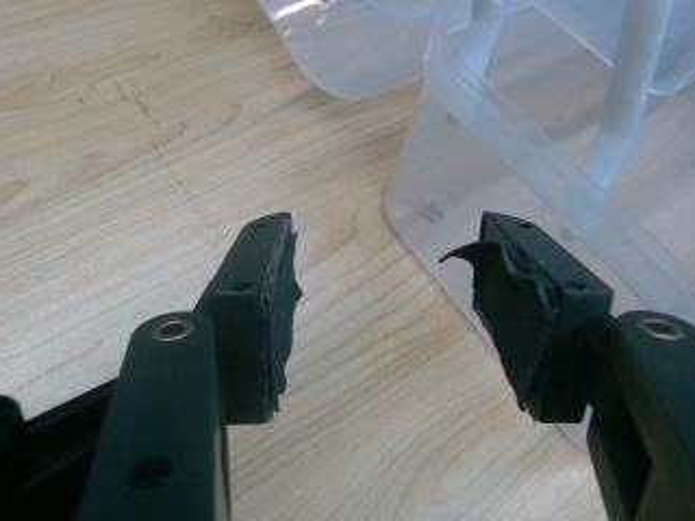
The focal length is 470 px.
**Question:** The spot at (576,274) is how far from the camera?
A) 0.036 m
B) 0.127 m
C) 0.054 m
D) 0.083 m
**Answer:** D

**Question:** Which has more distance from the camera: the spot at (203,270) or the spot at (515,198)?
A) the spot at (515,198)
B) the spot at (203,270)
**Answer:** B

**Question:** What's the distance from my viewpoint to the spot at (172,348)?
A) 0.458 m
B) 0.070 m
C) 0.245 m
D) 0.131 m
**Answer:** B

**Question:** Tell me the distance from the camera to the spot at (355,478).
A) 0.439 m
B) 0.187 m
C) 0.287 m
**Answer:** B

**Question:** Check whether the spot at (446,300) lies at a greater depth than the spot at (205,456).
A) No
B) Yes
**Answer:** B

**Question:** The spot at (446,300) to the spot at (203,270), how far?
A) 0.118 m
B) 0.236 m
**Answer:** A

